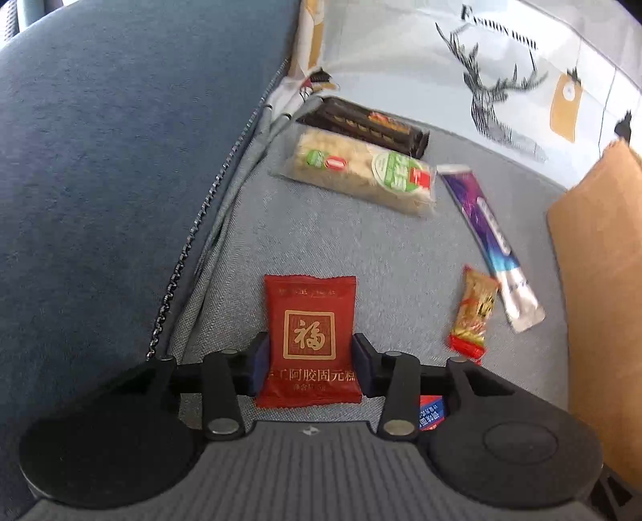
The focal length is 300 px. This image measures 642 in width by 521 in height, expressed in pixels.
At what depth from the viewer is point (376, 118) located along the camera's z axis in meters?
0.255

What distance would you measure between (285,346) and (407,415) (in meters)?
0.091

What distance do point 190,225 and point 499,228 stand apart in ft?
0.777

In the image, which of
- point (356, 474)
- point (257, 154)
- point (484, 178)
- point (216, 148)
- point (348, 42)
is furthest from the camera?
point (348, 42)

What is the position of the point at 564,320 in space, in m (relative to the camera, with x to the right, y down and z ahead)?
(0.227, 0.047, 0.195)

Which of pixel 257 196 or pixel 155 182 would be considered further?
pixel 257 196

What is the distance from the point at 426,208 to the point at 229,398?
0.194 metres

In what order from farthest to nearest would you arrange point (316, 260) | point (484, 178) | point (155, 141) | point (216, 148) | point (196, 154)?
1. point (484, 178)
2. point (316, 260)
3. point (216, 148)
4. point (196, 154)
5. point (155, 141)

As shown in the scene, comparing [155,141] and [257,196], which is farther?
[257,196]

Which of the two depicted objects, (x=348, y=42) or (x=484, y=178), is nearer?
(x=484, y=178)

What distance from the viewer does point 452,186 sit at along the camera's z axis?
242 millimetres

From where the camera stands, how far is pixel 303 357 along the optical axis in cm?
14.6

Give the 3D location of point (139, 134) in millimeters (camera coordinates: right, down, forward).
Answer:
(-65, -50, 90)

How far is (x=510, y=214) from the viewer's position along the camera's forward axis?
24.0 cm

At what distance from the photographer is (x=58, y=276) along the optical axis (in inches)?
2.52

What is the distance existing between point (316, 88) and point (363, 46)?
0.106 m

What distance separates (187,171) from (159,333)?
0.084 m

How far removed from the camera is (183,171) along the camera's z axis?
13.0 cm

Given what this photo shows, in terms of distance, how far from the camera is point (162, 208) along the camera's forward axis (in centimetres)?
11.9

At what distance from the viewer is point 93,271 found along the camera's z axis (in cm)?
7.9

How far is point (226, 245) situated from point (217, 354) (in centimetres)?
11.3

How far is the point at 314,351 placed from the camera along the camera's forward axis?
0.147m

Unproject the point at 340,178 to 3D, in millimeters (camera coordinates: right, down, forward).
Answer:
(20, -66, 213)
